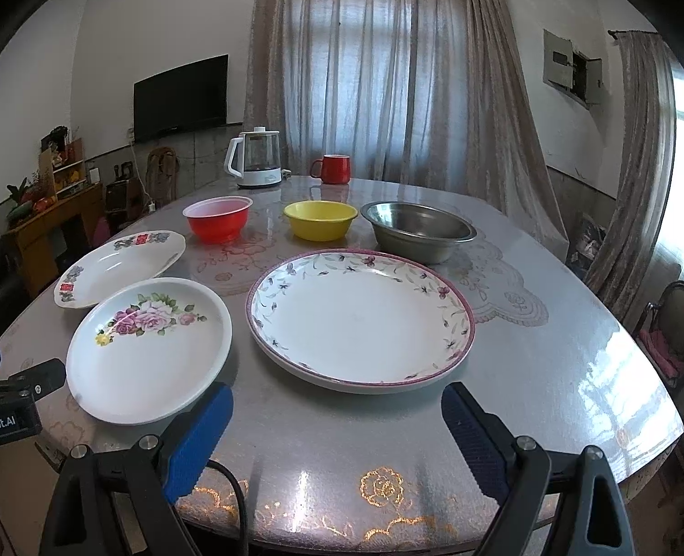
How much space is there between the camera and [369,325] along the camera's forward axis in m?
0.24

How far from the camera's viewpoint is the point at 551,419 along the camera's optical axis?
6.13 inches

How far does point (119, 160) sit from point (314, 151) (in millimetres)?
1944

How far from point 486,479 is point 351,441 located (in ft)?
0.35

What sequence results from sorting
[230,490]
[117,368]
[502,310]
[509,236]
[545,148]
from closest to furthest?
[230,490] → [117,368] → [502,310] → [509,236] → [545,148]

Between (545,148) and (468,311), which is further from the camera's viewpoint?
(545,148)

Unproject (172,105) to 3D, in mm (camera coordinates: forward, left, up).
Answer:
(1644, 1359, 1454)

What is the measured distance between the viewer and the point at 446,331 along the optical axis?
0.749ft

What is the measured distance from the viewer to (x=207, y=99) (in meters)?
1.65

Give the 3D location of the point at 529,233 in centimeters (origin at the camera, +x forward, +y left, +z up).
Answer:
(162.0, -131.2, 34.3)

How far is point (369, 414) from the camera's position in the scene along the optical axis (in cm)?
16.8

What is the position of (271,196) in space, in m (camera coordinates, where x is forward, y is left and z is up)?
(0.644, 0.171, 0.201)

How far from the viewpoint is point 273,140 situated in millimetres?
702

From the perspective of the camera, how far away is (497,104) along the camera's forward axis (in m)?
1.37

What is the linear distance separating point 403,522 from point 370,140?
1979 mm

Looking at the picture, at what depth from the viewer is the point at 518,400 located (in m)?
0.18

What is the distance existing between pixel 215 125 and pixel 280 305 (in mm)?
2153

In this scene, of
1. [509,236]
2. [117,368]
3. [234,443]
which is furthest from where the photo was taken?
[509,236]

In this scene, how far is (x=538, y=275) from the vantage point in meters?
0.38

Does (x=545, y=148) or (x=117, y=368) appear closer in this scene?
(x=117, y=368)

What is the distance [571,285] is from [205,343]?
1.815 ft

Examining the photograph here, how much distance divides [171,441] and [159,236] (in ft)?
1.22

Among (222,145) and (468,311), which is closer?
(468,311)
